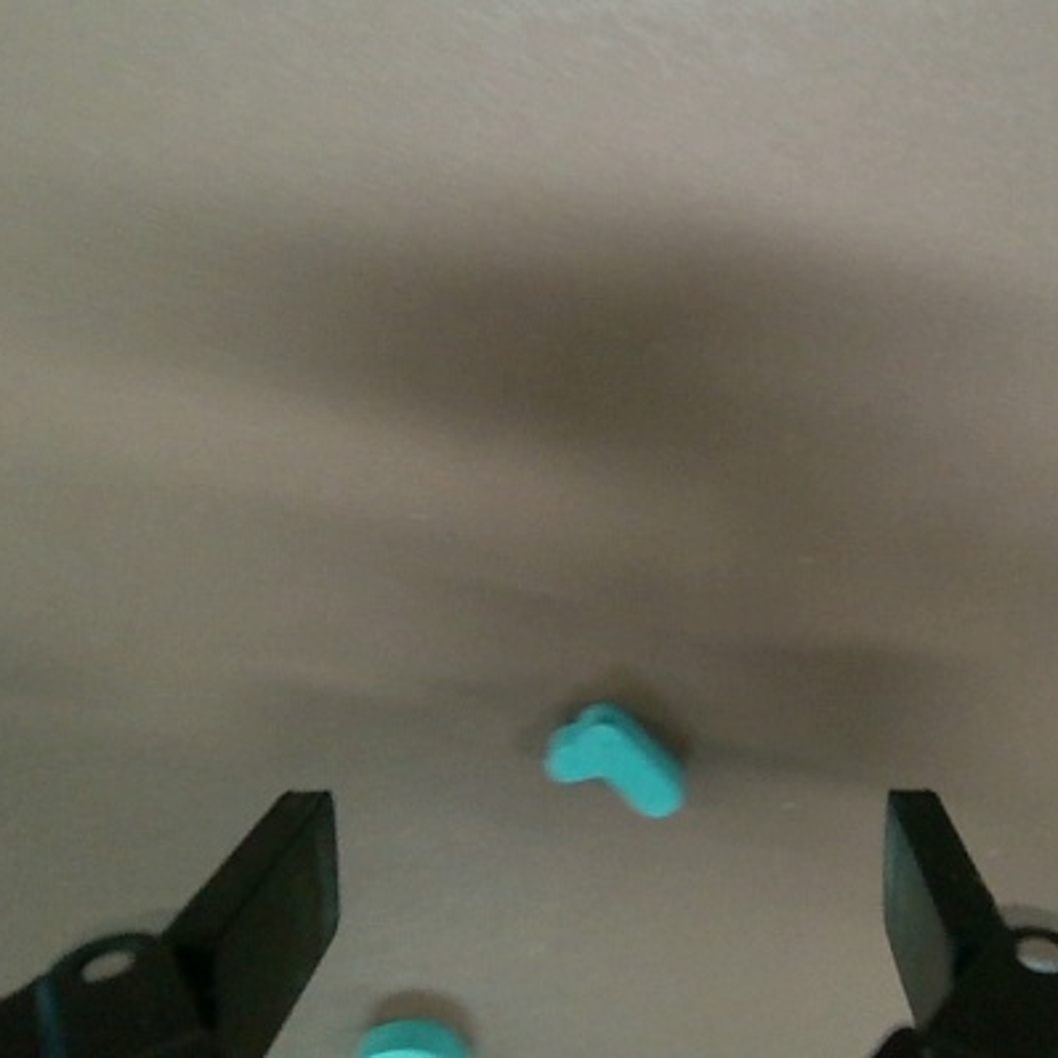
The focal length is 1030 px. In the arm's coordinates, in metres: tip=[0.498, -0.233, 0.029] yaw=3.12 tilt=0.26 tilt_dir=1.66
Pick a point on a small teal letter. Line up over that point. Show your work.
Small teal letter: pixel (615, 761)
Going straight down, the gripper lands at: (616, 685)
Gap right in the image: about -0.001 m
Gap up in the image: about -0.013 m
Image right, in the arm's axes = (cos(yaw), sin(yaw)) = (cos(3.12), sin(3.12)) = (-1.000, 0.022)
Image up, in the arm's axes = (-sin(yaw), cos(yaw)) = (-0.022, -1.000)
Move = gap right * image right + gap up * image up = -0.001 * (-1.000, 0.022) + (-0.013) * (-0.022, -1.000) = (0.001, 0.013) m
Target = tip + move = (0.498, -0.233) + (0.001, 0.013) = (0.499, -0.220) m
Distance to move = sqrt(0.001^2 + 0.013^2) = 0.013 m
Lined up before moving (within 0.02 m)? 0.013 < 0.02, so yes
